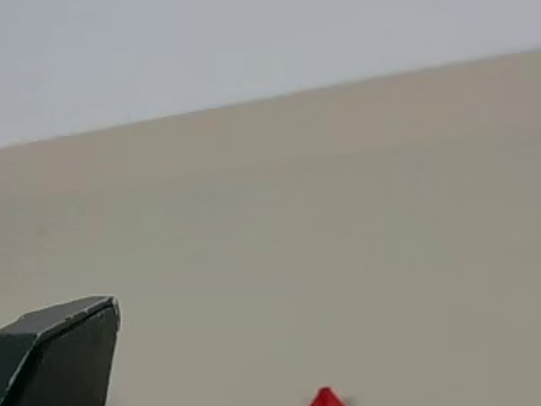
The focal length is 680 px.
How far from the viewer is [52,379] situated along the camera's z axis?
74 millimetres

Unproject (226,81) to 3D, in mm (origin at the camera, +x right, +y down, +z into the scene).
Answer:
(-44, -120, 685)

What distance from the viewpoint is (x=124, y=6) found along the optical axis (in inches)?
26.69

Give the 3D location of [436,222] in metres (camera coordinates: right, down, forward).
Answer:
(0.088, 0.011, 0.363)

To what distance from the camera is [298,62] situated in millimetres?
656

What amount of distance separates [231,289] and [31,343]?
0.285 meters

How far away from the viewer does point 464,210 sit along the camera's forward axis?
1.205 feet

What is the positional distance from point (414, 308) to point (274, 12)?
411mm

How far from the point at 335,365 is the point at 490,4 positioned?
0.418m

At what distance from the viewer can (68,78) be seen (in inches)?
28.92

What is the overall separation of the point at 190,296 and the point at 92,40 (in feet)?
1.420

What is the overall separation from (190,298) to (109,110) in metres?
0.429

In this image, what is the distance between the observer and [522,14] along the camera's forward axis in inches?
22.89

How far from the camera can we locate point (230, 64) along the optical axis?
0.676 meters

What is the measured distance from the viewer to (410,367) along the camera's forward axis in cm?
26.4

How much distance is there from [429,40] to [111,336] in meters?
0.563

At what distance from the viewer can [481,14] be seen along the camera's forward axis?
0.590 meters

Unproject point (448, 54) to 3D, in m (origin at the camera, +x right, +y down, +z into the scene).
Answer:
(0.158, -0.131, 0.613)
